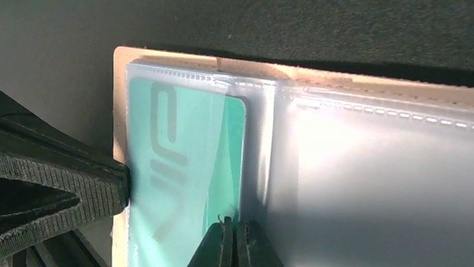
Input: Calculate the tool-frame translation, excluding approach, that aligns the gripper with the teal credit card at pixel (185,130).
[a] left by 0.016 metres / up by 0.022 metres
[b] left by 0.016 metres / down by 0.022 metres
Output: [a]
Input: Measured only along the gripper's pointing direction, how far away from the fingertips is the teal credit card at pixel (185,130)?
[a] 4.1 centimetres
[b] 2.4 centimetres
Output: [b]
